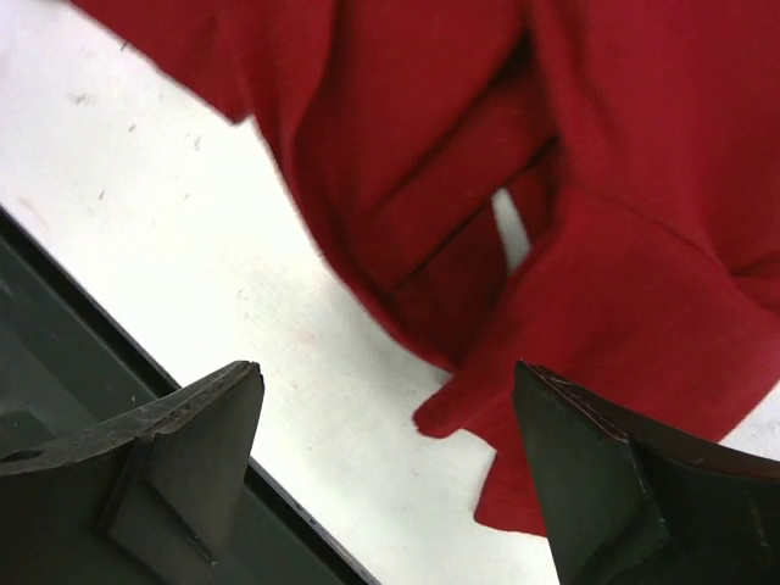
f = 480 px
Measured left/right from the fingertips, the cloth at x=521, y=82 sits 0.051m to the right.
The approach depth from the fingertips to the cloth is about 0.086m.
